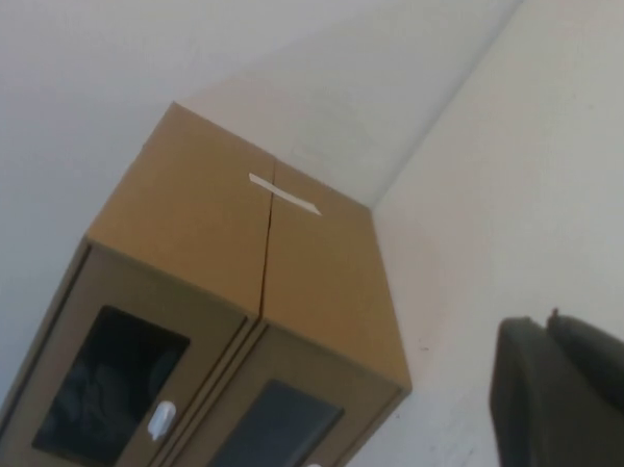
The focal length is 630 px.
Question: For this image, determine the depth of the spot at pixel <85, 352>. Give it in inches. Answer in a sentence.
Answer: From the viewpoint of this photo, the spot at pixel <85, 352> is 19.3 inches away.

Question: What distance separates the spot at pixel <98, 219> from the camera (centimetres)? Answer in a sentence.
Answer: The z-distance from the camera to the spot at pixel <98, 219> is 45.4 centimetres.

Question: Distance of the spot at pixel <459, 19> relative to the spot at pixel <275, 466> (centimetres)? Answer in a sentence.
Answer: The actual distance between the spot at pixel <275, 466> and the spot at pixel <459, 19> is close to 50.1 centimetres.

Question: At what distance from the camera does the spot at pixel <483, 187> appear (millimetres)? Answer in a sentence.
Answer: The estimated depth of the spot at pixel <483, 187> from the camera is 576 millimetres.

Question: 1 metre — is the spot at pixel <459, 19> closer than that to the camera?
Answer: yes

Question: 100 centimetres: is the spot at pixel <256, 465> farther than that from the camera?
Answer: no

